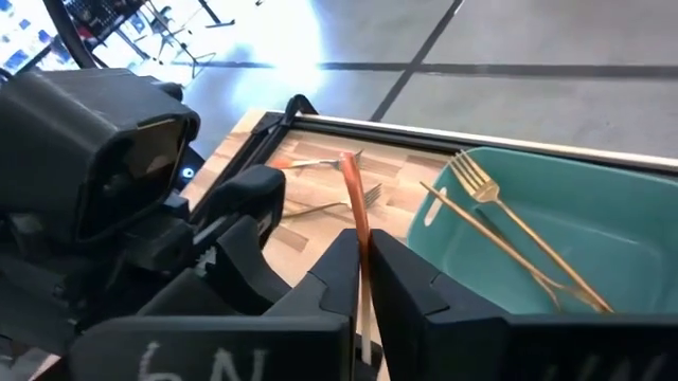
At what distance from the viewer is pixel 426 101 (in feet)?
5.900

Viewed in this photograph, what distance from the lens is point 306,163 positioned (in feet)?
1.978

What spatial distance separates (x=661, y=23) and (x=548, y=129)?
0.671 metres

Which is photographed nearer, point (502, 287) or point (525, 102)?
point (502, 287)

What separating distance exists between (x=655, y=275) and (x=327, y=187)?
39.0 cm

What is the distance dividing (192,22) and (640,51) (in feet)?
14.277

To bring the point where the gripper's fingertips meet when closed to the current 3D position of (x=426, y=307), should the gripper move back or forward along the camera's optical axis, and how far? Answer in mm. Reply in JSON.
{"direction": "back", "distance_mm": 46}

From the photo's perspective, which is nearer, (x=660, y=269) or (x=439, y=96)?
(x=660, y=269)

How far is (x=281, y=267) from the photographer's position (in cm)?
50.0

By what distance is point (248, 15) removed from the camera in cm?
396.4

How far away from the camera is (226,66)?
11.183 ft

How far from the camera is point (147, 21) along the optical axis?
3797 mm

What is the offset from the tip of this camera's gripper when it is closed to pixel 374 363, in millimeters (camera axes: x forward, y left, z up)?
(15, -3, -44)

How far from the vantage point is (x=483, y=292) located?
350 millimetres

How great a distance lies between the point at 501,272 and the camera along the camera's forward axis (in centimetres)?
35.2

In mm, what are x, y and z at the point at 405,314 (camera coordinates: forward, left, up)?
(73, -14, -26)

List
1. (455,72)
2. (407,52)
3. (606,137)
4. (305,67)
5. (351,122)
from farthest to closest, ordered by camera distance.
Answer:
(305,67)
(407,52)
(455,72)
(606,137)
(351,122)

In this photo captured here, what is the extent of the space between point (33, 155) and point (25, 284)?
4.7cm

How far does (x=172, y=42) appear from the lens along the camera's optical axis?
13.258ft

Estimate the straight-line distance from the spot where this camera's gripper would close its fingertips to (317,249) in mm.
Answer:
385

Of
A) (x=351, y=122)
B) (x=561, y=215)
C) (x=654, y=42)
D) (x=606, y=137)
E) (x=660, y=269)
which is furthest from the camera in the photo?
(x=654, y=42)

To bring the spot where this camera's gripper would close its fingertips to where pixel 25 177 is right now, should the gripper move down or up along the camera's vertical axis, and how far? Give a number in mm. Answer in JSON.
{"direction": "up", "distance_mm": 22}

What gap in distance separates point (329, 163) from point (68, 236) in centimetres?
47.5

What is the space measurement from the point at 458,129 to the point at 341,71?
1.076 metres

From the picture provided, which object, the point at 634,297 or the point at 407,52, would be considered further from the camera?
the point at 407,52

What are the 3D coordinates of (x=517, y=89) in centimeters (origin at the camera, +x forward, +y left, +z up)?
(156.3, -81.9, 45.6)

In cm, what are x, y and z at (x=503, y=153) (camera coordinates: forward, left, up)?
(34.2, -16.5, 3.5)
